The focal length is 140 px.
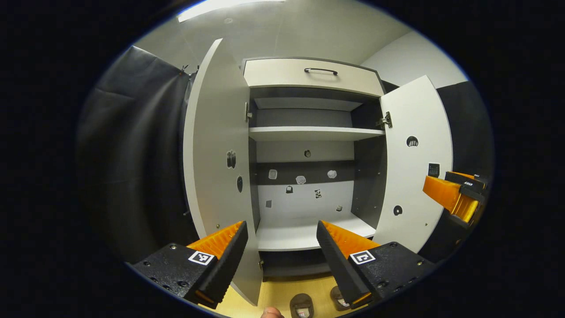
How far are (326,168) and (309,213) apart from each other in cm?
27.5

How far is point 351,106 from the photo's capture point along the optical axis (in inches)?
21.99

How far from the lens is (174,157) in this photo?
63.4 cm

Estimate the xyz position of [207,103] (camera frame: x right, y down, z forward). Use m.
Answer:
(-0.098, -0.086, 0.152)

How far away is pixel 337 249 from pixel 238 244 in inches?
3.29

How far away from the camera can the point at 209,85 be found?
14.6 centimetres

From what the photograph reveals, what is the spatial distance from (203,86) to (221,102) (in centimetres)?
6.7

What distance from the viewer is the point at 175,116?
24.57 inches

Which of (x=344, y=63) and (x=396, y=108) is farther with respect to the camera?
(x=344, y=63)

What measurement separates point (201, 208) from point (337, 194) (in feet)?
2.184

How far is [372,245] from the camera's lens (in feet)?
0.250

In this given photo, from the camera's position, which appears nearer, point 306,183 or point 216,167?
point 216,167

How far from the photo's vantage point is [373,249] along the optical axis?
64mm

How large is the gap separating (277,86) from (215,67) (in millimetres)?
283

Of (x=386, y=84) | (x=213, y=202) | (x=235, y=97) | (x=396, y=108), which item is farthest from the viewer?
(x=386, y=84)

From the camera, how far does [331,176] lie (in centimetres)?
66.9

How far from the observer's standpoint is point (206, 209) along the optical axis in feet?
0.486

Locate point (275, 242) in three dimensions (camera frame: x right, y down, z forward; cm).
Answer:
(-3.0, 36.2, 47.4)

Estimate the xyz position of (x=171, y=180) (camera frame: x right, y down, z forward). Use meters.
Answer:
(-0.615, 0.119, 0.593)

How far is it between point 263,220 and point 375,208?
0.535 metres

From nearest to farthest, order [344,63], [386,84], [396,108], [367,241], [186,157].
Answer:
[367,241], [186,157], [396,108], [344,63], [386,84]

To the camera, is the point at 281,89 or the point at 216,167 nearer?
the point at 216,167

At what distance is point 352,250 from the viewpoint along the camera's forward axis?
0.254ft
